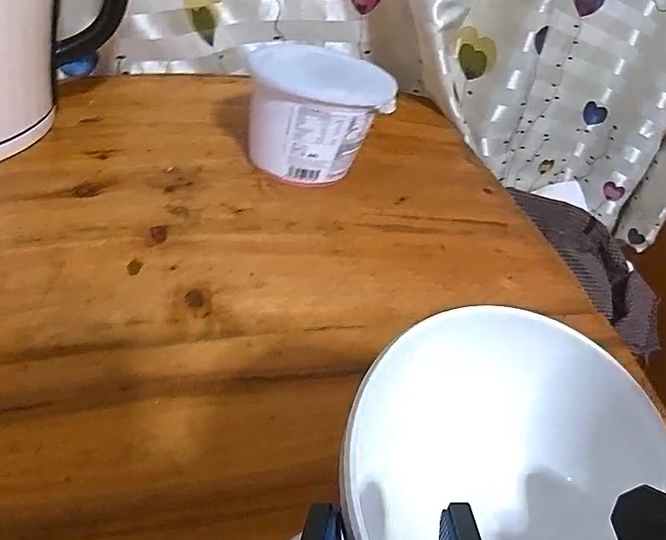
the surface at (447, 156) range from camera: 54.1 cm
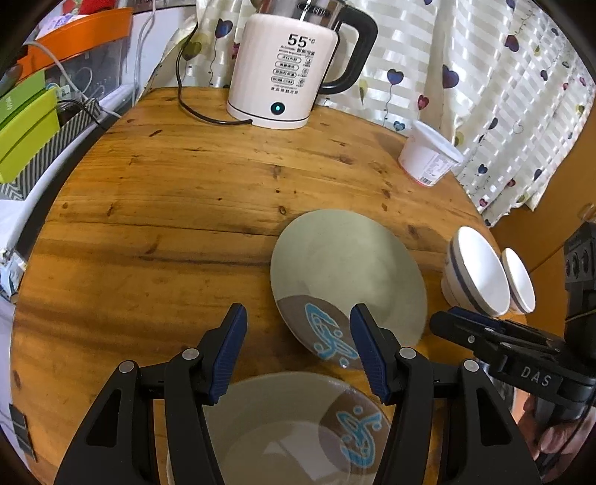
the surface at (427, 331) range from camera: 19.5 cm
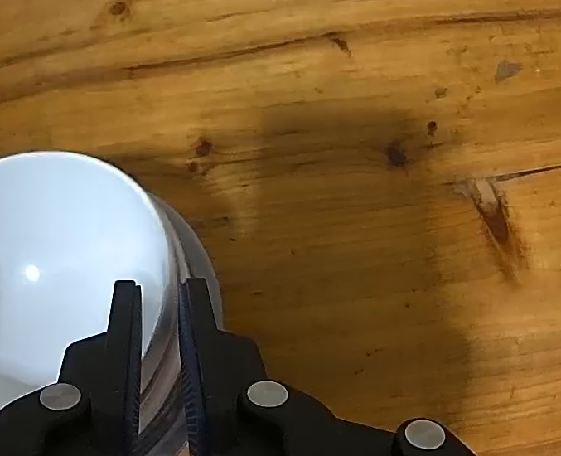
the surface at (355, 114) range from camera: 23.4 cm
